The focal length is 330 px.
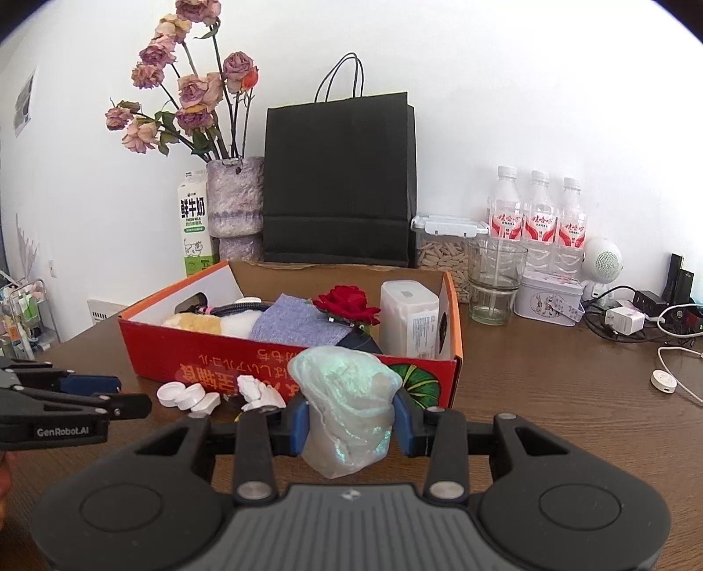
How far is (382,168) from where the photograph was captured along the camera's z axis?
45.1 centimetres

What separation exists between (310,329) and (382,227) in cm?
24.8

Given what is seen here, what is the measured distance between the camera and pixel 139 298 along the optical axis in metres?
0.89

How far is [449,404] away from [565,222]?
0.43 metres

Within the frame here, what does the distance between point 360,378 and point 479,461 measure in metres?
0.14

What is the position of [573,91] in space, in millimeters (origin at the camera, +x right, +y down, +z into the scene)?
(404, -412, 384)

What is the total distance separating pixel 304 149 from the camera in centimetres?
48.4

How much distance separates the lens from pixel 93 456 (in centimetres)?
19.3

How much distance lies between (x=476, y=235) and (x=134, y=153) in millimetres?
917

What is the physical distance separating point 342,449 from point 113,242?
1.11 metres

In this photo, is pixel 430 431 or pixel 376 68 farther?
pixel 376 68

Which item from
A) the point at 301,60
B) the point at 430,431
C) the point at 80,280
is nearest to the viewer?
the point at 430,431

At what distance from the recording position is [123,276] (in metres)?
0.89

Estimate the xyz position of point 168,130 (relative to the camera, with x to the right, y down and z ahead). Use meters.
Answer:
(-0.371, -0.376, 0.501)

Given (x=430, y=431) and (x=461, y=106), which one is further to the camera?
(x=461, y=106)

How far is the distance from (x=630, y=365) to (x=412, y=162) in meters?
0.44

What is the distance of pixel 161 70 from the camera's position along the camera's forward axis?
417 mm

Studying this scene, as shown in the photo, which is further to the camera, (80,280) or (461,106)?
(80,280)

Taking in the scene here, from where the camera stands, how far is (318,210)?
513 mm

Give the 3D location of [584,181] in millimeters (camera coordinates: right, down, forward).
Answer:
(422, -248, 447)

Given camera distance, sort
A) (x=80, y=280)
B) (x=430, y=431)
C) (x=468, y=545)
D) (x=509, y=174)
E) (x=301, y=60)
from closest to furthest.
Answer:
(x=468, y=545)
(x=430, y=431)
(x=509, y=174)
(x=301, y=60)
(x=80, y=280)

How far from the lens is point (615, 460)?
0.18 m

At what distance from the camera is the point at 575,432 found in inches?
8.79
